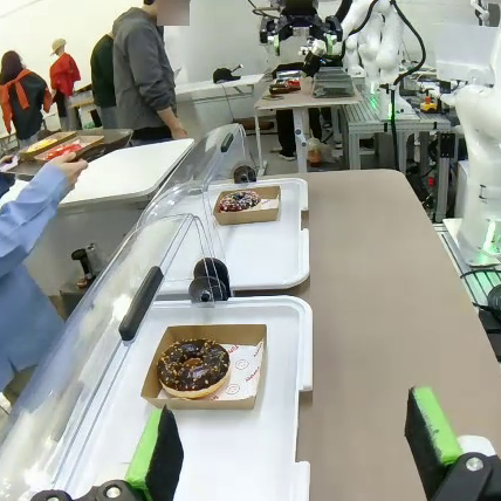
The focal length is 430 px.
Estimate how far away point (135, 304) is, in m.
0.345
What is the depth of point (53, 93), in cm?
391.9
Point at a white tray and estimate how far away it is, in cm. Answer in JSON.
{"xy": [242, 494], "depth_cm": 39.1}
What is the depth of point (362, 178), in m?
1.039
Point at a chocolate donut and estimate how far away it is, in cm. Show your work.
Location: (192, 368)
Opposite edges: (158, 368), (228, 368)
Apparent size = 228 − 158 = 70 px
Real size ≈ 8.8 cm
Distance from the camera = focal length × real size ÷ apparent size = 430 × 8.8 ÷ 70 = 54.1 cm
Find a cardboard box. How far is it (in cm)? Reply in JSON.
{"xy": [242, 335], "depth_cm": 57.1}
